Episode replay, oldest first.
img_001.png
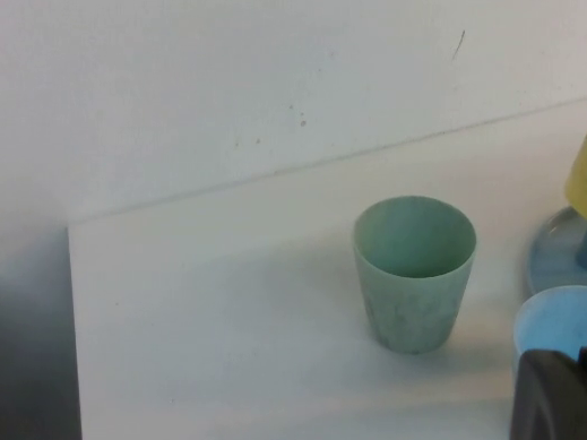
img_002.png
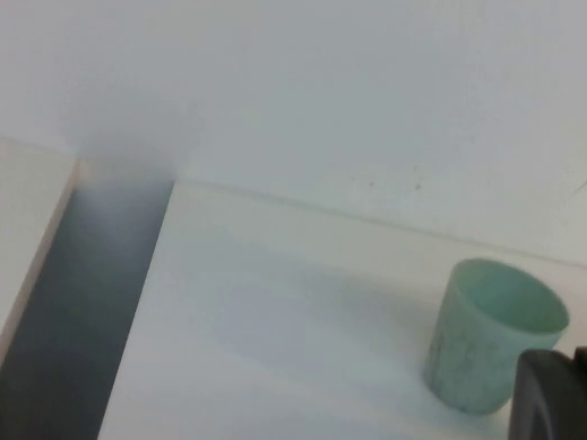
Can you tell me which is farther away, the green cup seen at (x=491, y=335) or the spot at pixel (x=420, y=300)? the spot at pixel (x=420, y=300)
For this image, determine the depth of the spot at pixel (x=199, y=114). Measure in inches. about 24.2 inches
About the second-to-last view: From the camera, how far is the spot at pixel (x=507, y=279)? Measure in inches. about 21.0 inches
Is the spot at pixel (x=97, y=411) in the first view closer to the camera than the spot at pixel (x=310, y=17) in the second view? yes
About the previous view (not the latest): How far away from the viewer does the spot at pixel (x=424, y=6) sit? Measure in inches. about 23.0 inches
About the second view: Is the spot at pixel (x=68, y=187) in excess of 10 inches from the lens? yes
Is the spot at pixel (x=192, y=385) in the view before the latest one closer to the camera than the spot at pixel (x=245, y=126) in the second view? yes
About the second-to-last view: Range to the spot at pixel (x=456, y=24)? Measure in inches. about 23.8 inches
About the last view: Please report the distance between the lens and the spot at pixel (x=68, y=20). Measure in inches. about 22.5 inches
